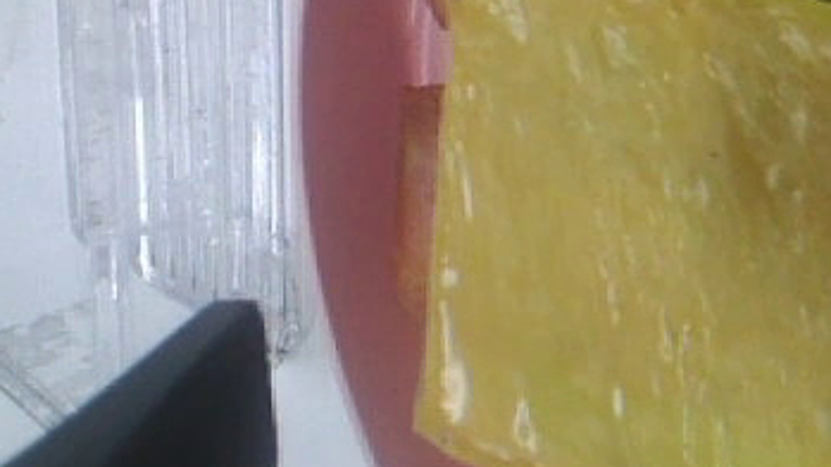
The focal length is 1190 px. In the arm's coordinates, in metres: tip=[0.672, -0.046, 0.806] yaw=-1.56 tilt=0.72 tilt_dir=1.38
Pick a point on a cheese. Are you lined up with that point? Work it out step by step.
Cheese: pixel (648, 272)
Spot straight below the gripper: (783, 256)
Offset right in the picture ≈ -0.020 m
Offset up in the picture ≈ -0.008 m
Picture right, in the arm's axes = (cos(yaw), sin(yaw)) = (cos(-1.56), sin(-1.56)) = (0.011, -1.000)
Picture up, in the arm's axes = (-sin(yaw), cos(yaw)) = (1.000, 0.011)
Move = offset right * picture right + offset up * picture up = -0.020 * (0.011, -1.000) + (-0.008) * (1.000, 0.011) = (-0.008, 0.020) m
New position = tip + move = (0.672, -0.046) + (-0.008, 0.020) = (0.664, -0.026) m
Distance to move = sqrt((-0.008)^2 + 0.020^2) = 0.022 m
Lined up (within 0.02 m)? 0.022 >= 0.02, so no
